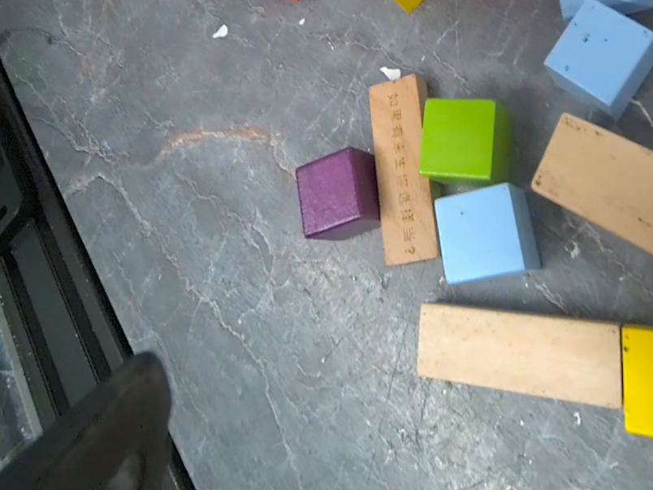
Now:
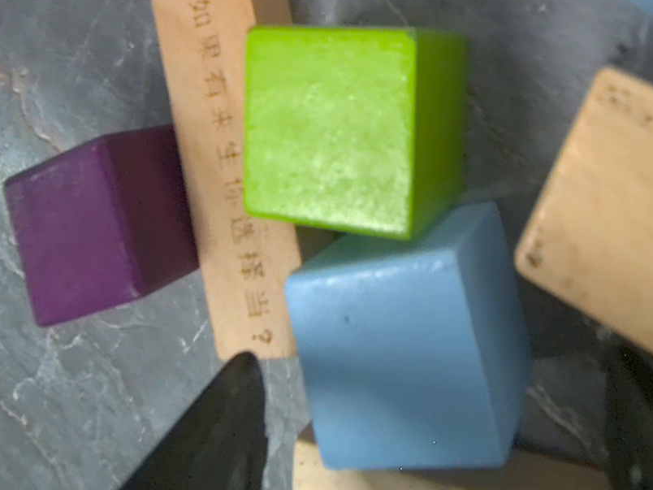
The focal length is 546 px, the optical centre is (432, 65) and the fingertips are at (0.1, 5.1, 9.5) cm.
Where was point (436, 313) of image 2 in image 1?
[500, 207]
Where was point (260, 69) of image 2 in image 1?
[430, 114]
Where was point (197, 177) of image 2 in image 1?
[384, 175]
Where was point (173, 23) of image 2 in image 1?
[379, 104]
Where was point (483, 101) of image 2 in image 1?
[518, 145]
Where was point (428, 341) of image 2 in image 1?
[497, 219]
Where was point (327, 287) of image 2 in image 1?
[453, 200]
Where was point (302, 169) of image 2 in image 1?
[446, 154]
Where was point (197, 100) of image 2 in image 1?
[387, 138]
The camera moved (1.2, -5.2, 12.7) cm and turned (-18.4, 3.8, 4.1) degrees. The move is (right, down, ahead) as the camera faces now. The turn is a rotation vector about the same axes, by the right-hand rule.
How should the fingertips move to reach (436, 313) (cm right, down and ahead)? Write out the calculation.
Match in image 1: (500, 207)
Lens distortion: small
With the camera's turn undone = (500, 207) rotated by (18.4, -3.8, -4.1) degrees = (465, 25)
Disparity in y = 25 - 313 = -288 px
Pixels from centre = 25 - 65 = -40 px
Depth = (focal length * move down - pixels from centre * move ahead) / disparity = (546 * (-5.2) - (-40) * 12.7) / (-288) = (-2839.2 - (-508)) / (-288) = -2331.2 / (-288) = 8.1 cm
Right of the camera: about 0.1 cm
Down from the camera: about 3.4 cm
From the fingertips = (right, down, depth) - fingertips = (0.1, 3.4, 8.1) - (0.1, 5.1, 9.5) = (0.0, -1.7, -1.4) cm
Between the fingers? no
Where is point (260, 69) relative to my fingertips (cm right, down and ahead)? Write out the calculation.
Match in image 1: (430, 114)
Lens distortion: small
With the camera's turn undone = (430, 114) rotated by (18.4, -3.8, -4.1) degrees = (390, -62)
Disparity in y = -62 - 69 = -131 px
Pixels from centre = -62 - 65 = -127 px
Depth = (focal length * move down - pixels from centre * move ahead) / disparity = (546 * (-5.2) - (-127) * 12.7) / (-131) = (-2839.2 - (-1612.9)) / (-131) = -1226.3 / (-131) = 9.4 cm
Right of the camera = (x - centre x) * depth / focal length = (260 - 432) * 9.4 / 546 = -3.0 cm
Down from the camera = (y - centre y) * depth / focal length = (69 - 65) * 9.4 / 546 = 0.1 cm
From the fingertips = (right, down, depth) - fingertips = (-3.0, 0.1, 9.4) - (0.1, 5.1, 9.5) = (-3.1, -5.0, -0.1) cm
Between the fingers? no
